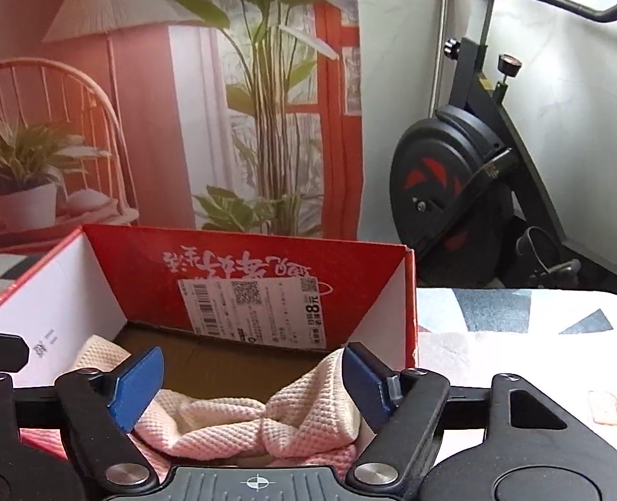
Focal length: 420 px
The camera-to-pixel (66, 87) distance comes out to six hundred fifty millimetres.
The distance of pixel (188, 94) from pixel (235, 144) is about one hundred forty-five millimetres.
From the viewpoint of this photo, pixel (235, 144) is eight hundred forty-three millimetres away.
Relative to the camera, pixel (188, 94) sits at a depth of seven hundred fifty-six millimetres.
